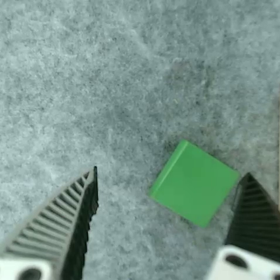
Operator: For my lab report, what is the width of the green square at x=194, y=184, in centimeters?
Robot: 3.4 cm
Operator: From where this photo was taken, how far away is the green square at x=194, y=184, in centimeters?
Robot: 13.1 cm
